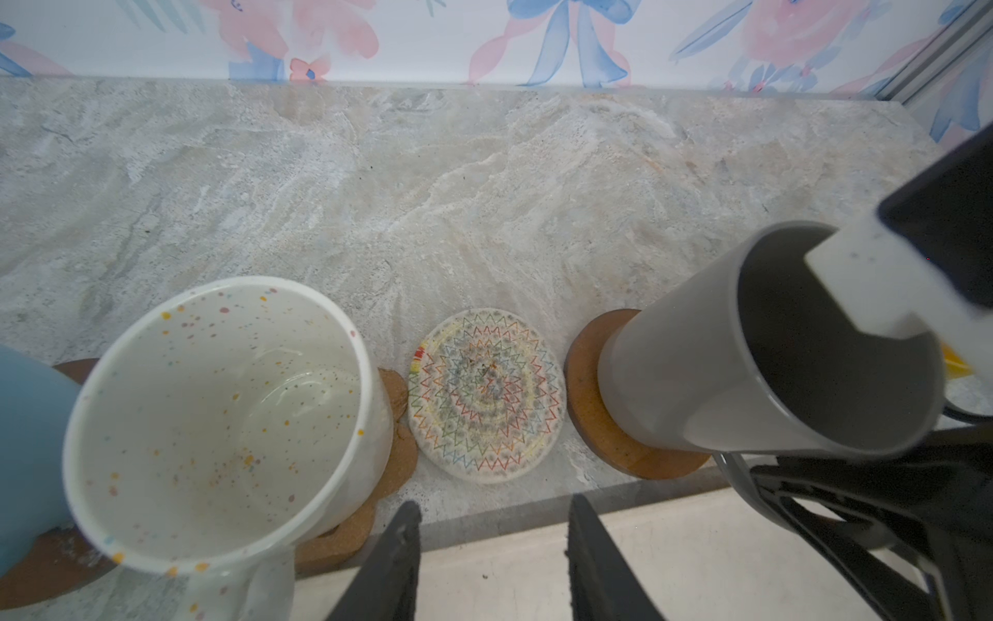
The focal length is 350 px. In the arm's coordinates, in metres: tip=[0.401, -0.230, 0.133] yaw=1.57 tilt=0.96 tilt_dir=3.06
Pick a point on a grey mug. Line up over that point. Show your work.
Grey mug: pixel (725, 375)
Spot straight below the gripper: (460, 518)
Offset right in the image ~ 0.093 m
Offset up in the image ~ 0.044 m
Image right, in the arm's axes = (cos(yaw), sin(yaw)) = (cos(1.57), sin(1.57)) = (0.001, 1.000)
Image up, in the arm's axes = (-sin(yaw), cos(yaw)) = (-1.000, 0.001)
Move = offset right * image right + offset up * image up = 0.093 * (0.001, 1.000) + 0.044 * (-1.000, 0.001) = (-0.044, 0.093) m
Target = tip + move = (0.401, -0.230) + (-0.044, 0.093) = (0.357, -0.137) m
Length of the move = sqrt((-0.044)**2 + 0.093**2) = 0.103 m
Lined up before moving (within 0.02 m)? 0.103 >= 0.02, so no
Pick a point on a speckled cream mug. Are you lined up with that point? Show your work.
Speckled cream mug: pixel (214, 418)
Spot straight below the gripper: (460, 518)
Offset right in the image ~ -0.124 m
Offset up in the image ~ 0.041 m
Image right, in the arm's axes = (cos(yaw), sin(yaw)) = (cos(1.57), sin(1.57)) = (0.001, 1.000)
Image up, in the arm's axes = (-sin(yaw), cos(yaw)) = (-1.000, 0.001)
Move = offset right * image right + offset up * image up = -0.124 * (0.001, 1.000) + 0.041 * (-1.000, 0.001) = (-0.041, -0.124) m
Target = tip + move = (0.401, -0.230) + (-0.041, -0.124) = (0.360, -0.354) m
Length of the move = sqrt((-0.041)**2 + (-0.124)**2) = 0.131 m
Lined up (within 0.02 m)? 0.131 >= 0.02, so no
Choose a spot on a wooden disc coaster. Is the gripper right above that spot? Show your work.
Wooden disc coaster: pixel (585, 375)
Spot straight below the gripper: (460, 518)
Offset right in the image ~ 0.080 m
Offset up in the image ~ 0.077 m
Image right, in the arm's axes = (cos(yaw), sin(yaw)) = (cos(1.57), sin(1.57)) = (0.001, 1.000)
Image up, in the arm's axes = (-sin(yaw), cos(yaw)) = (-1.000, 0.001)
Move = offset right * image right + offset up * image up = 0.080 * (0.001, 1.000) + 0.077 * (-1.000, 0.001) = (-0.077, 0.080) m
Target = tip + move = (0.401, -0.230) + (-0.077, 0.080) = (0.324, -0.150) m
Length of the move = sqrt((-0.077)**2 + 0.080**2) = 0.111 m
Lined up (within 0.02 m)? 0.111 >= 0.02, so no
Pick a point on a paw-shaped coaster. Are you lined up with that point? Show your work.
Paw-shaped coaster: pixel (397, 457)
Spot straight below the gripper: (460, 518)
Offset right in the image ~ -0.038 m
Offset up in the image ~ 0.029 m
Image right, in the arm's axes = (cos(yaw), sin(yaw)) = (cos(1.57), sin(1.57)) = (0.001, 1.000)
Image up, in the arm's axes = (-sin(yaw), cos(yaw)) = (-1.000, 0.001)
Move = offset right * image right + offset up * image up = -0.038 * (0.001, 1.000) + 0.029 * (-1.000, 0.001) = (-0.029, -0.038) m
Target = tip + move = (0.401, -0.230) + (-0.029, -0.038) = (0.372, -0.268) m
Length of the move = sqrt((-0.029)**2 + (-0.038)**2) = 0.048 m
Lined up (within 0.02 m)? 0.048 >= 0.02, so no
